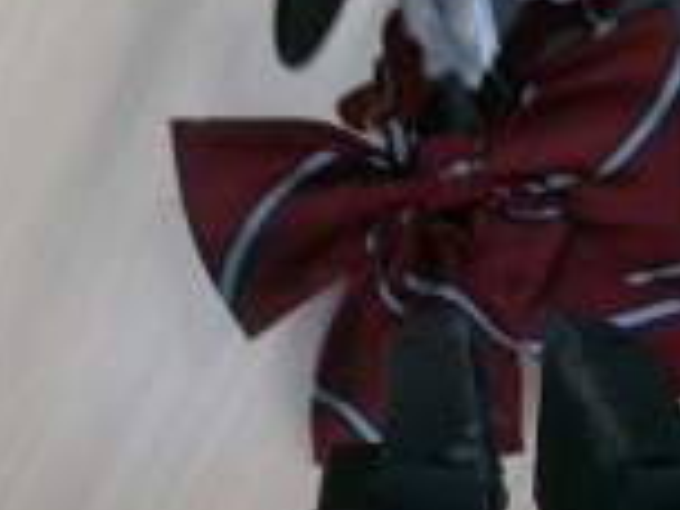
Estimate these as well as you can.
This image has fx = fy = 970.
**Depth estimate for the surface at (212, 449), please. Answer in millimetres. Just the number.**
307

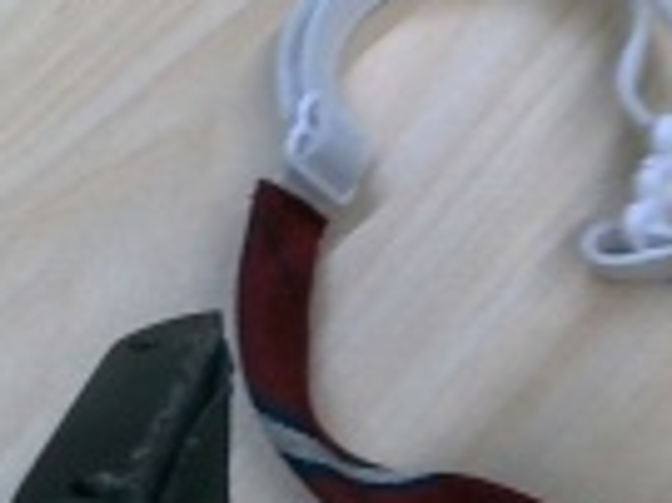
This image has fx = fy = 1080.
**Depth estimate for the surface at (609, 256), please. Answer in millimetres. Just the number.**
138

